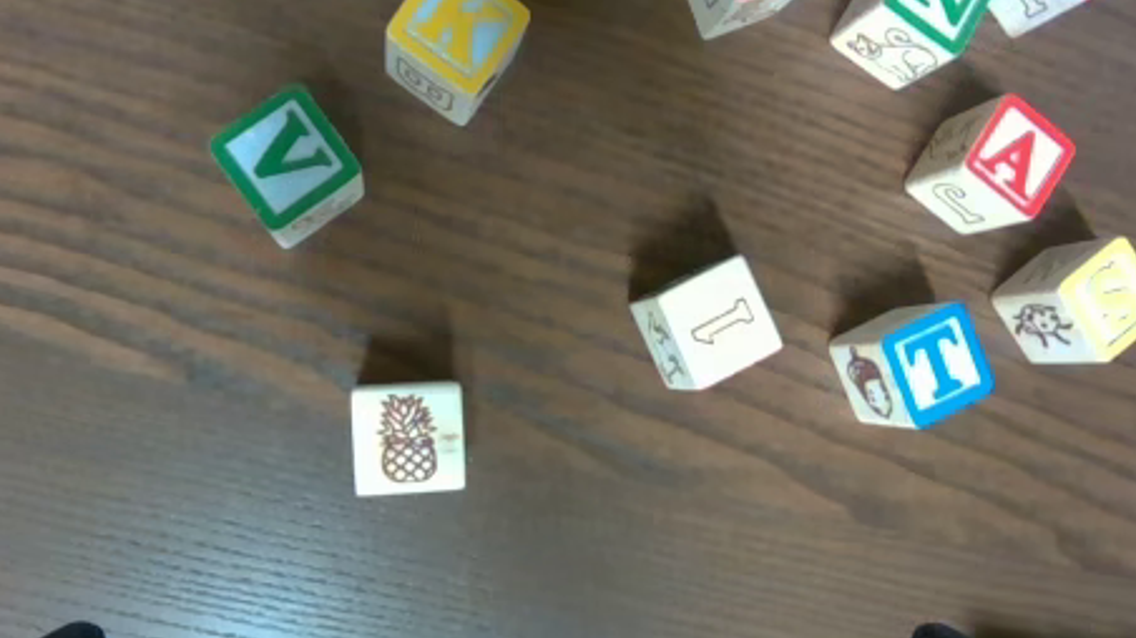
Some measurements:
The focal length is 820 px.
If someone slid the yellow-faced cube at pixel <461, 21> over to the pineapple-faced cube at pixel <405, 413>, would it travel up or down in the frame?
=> down
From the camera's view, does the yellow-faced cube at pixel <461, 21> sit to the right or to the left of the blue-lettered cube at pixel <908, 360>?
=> left
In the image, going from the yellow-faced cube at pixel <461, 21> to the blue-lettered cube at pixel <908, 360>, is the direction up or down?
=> down
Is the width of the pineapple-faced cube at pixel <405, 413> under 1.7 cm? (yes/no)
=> no
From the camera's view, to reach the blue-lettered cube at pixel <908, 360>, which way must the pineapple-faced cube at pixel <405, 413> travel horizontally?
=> right
